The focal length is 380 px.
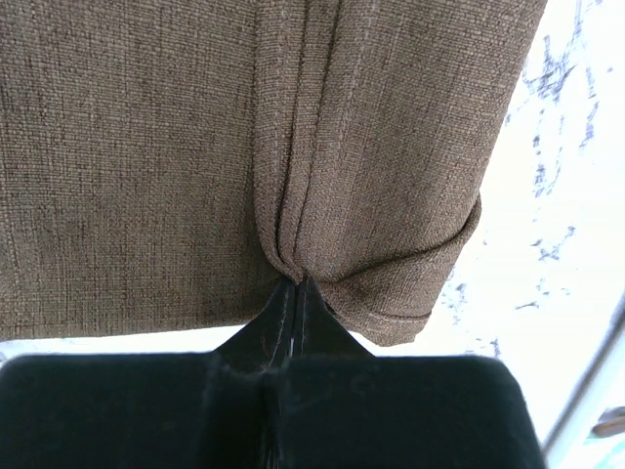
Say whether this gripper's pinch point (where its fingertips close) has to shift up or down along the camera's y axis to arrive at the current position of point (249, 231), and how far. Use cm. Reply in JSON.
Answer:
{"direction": "up", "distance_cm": 2.2}

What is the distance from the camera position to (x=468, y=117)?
11.6cm

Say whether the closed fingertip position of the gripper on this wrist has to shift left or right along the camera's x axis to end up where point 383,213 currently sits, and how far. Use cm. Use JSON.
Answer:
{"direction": "right", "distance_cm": 3.0}

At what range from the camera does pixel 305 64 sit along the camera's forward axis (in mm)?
112

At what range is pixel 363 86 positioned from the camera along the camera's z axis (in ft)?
0.378

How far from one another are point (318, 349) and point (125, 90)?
0.085 m

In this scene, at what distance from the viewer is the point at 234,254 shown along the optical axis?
135 mm

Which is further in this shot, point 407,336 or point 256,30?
point 407,336

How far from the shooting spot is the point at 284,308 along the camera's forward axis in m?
0.113

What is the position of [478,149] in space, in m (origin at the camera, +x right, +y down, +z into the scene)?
(0.052, -0.028, 0.121)

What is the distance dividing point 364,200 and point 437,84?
43mm

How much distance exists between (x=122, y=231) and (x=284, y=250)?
0.172 feet

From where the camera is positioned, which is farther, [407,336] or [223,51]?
[407,336]

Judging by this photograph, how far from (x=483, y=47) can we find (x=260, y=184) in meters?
0.077

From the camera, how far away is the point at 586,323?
23.1cm

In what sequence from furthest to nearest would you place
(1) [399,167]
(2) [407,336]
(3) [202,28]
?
1. (2) [407,336]
2. (1) [399,167]
3. (3) [202,28]

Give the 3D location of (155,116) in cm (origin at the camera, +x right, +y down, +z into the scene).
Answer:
(-4.5, -3.4, 10.8)

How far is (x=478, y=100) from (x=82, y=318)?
0.143 metres

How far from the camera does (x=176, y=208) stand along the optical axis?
0.121 meters

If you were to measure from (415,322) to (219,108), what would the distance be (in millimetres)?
103

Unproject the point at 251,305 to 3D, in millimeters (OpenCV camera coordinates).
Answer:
(-24, 26, 145)

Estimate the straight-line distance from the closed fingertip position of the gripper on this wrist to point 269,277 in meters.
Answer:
0.013

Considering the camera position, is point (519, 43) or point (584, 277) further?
point (584, 277)

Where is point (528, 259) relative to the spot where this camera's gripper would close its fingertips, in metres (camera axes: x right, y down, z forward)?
(0.112, -0.008, 0.040)

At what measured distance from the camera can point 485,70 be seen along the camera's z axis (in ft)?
0.364

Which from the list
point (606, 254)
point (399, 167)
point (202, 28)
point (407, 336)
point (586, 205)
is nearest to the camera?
point (202, 28)

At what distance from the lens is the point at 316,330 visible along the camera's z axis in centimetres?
9.3
